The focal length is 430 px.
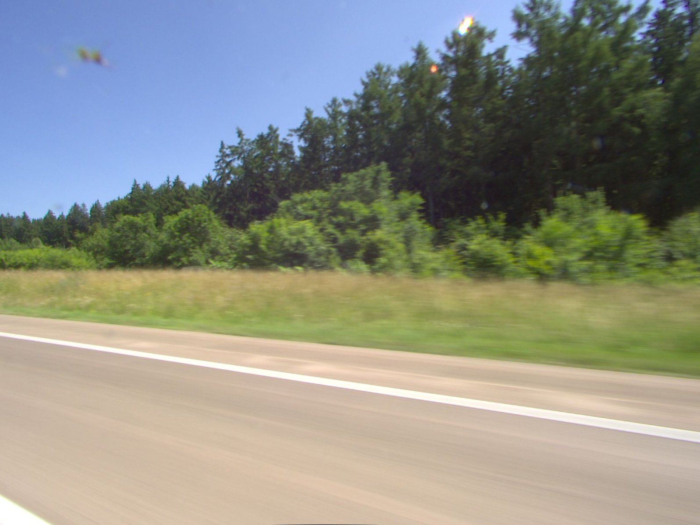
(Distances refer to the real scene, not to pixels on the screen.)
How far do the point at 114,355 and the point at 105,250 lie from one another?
68.1m

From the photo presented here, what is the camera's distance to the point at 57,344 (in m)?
8.88

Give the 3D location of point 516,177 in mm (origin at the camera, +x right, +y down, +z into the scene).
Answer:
(17075, -8409, 45737)

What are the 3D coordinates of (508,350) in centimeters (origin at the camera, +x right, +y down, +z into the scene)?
(306, 164, 853)

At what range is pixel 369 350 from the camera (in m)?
8.58

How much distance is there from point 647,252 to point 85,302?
3075cm

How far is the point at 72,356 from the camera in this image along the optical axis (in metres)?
7.62

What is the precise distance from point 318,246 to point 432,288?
17.5 metres

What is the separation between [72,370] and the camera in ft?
21.3

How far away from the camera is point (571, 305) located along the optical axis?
11.8 metres

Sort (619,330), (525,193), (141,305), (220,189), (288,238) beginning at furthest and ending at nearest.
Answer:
(220,189)
(525,193)
(288,238)
(141,305)
(619,330)

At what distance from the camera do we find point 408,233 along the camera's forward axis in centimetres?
3308

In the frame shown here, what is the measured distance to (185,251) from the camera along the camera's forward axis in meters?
47.7

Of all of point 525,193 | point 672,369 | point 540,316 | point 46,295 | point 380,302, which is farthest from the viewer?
point 525,193

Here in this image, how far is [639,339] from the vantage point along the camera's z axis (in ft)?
29.1

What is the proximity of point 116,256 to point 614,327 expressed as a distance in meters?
64.5

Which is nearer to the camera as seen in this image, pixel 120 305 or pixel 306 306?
pixel 306 306

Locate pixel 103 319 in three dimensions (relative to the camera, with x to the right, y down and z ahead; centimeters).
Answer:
(-822, 182, 1378)

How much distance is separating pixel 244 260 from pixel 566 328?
26238 mm

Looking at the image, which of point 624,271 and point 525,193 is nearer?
point 624,271

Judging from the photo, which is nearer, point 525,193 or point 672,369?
point 672,369

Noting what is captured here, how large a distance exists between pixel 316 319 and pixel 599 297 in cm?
822

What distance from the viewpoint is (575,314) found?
10.9 m
